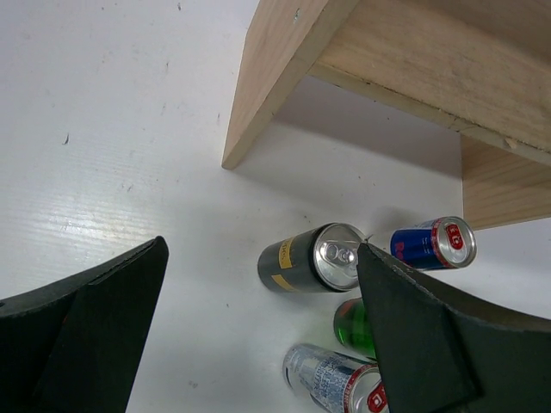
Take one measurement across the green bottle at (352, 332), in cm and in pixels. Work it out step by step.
True span ~ 5.5 cm
Endpoints: (346, 301), (356, 351)
Apparent span = sqrt((356 - 346)**2 + (351 - 301)**2) = 51 px
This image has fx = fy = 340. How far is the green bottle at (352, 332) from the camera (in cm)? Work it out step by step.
Depth = focal length * true span / apparent span = 340 * 5.5 / 51 = 36.7 cm
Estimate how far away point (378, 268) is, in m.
0.120
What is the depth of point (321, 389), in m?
0.295
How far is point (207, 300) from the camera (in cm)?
36.0
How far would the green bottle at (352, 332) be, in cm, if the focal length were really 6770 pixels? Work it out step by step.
Depth = focal length * true span / apparent span = 6770 * 5.5 / 51 = 730.1 cm
